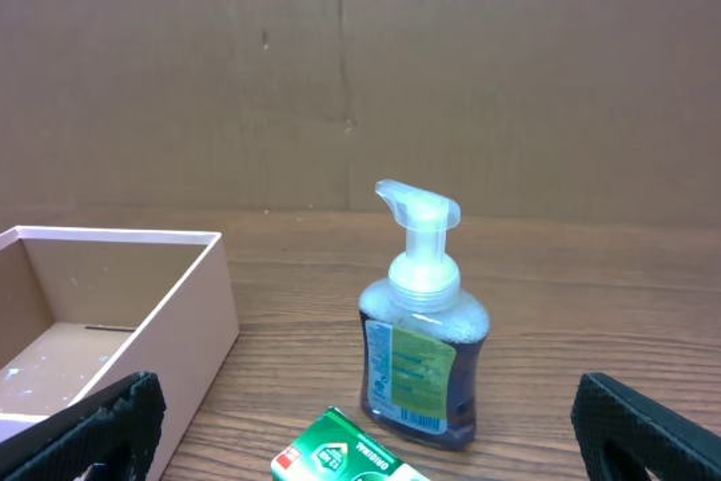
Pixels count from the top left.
Which direction along each gripper axis, and how far, to get the fingertips on the green-and-white Dettol packet? A rough figure will do.
17 mm left, 148 mm down, 105 mm forward

How far do the fingertips need to slide left or right to match up with the bottle? A rough figure will do.
35 mm right

How far should the end effector advance along its axis to be level with the bottle? A rough figure will do.
137 mm

